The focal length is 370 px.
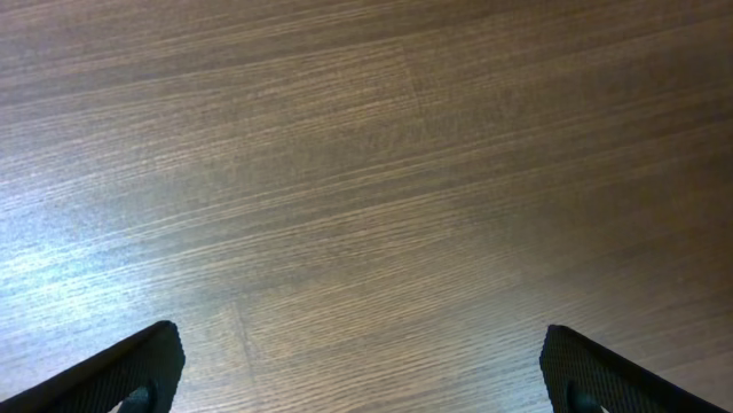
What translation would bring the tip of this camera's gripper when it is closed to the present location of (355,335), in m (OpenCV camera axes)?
(-0.005, 0.059, 0.174)

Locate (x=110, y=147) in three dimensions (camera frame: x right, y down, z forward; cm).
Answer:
(-17.9, -4.1, 26.2)

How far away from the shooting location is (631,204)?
11.14 inches

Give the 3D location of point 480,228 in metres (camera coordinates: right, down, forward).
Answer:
(0.087, 0.018, 0.276)

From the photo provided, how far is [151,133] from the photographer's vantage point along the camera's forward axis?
26.3 centimetres

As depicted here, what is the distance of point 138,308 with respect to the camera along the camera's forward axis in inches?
10.26

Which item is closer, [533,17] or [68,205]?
[68,205]

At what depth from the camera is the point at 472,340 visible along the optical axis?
0.898 ft

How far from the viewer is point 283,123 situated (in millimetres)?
269

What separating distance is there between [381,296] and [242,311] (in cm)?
10.1

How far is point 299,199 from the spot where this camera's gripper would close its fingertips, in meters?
0.184

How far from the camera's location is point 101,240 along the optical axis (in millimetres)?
260

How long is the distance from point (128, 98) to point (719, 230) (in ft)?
1.494

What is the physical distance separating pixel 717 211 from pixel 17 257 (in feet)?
1.702

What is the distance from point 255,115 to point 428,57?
0.134 meters

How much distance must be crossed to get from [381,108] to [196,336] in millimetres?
211

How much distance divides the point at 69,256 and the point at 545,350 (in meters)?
0.302

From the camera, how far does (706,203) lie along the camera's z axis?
0.939 feet

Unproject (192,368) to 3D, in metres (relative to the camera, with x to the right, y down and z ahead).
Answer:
(-0.121, 0.116, 0.262)

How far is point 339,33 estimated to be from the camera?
0.272 metres

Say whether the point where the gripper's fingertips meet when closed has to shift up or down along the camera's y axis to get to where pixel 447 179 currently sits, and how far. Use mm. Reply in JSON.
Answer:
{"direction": "up", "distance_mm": 54}

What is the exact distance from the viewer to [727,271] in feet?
0.938

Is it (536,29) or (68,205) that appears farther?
(536,29)

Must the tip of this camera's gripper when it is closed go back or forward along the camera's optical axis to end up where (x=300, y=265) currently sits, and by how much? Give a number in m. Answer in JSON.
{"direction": "forward", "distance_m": 0.173}
